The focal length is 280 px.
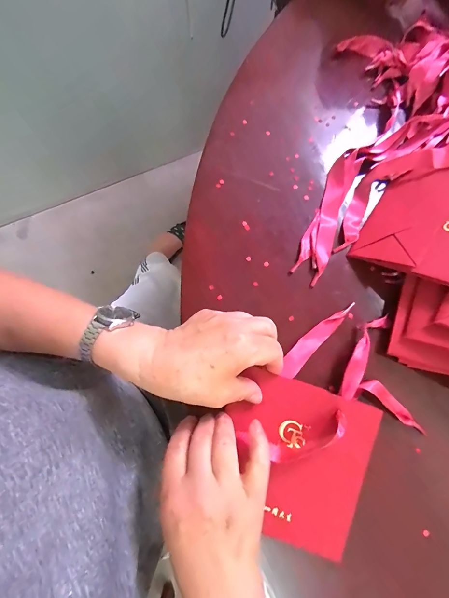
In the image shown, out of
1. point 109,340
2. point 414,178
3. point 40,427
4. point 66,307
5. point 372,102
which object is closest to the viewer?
point 40,427

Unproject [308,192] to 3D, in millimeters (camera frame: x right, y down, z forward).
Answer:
(100, -127, 332)

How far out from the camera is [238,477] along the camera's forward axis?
0.21 m

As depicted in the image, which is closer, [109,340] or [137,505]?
[109,340]

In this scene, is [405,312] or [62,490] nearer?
[62,490]

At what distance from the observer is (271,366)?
0.26m

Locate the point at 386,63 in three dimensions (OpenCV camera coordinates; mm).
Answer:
(215, -313, 368)

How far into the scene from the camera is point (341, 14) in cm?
40.2

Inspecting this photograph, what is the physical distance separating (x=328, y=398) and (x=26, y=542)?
0.24 meters

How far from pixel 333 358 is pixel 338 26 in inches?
19.07

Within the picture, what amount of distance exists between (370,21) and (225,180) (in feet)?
1.19

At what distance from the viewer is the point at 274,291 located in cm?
30.9

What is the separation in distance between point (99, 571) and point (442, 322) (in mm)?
341

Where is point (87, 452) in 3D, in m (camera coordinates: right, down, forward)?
(-0.108, 0.120, 0.217)

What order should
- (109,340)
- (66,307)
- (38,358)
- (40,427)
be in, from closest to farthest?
1. (40,427)
2. (109,340)
3. (66,307)
4. (38,358)

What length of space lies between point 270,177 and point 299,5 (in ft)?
0.85

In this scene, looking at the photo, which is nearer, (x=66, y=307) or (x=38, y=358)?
(x=66, y=307)

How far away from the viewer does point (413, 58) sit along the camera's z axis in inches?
14.22

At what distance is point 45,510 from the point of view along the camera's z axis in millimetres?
179

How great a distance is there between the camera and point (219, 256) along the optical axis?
1.016 feet

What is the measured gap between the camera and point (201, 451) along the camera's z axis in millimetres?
222

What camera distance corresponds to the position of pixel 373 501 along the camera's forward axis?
0.65 meters

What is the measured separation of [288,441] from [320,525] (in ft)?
0.25
